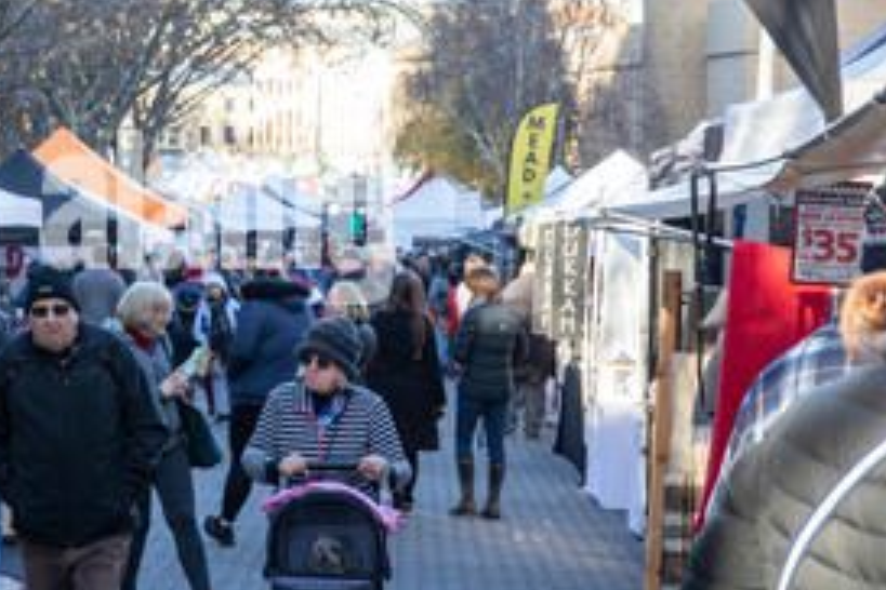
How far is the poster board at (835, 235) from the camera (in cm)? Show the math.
Edge pixels: (835, 184), (835, 287)
Physical size ≈ 37.3 cm
Size in pixels = 287 - 184 = 103 px
Focal length ≈ 2020 px
Distance = focal length * physical size / size in pixels = 2020 * 37.3 / 103 = 731.5 cm
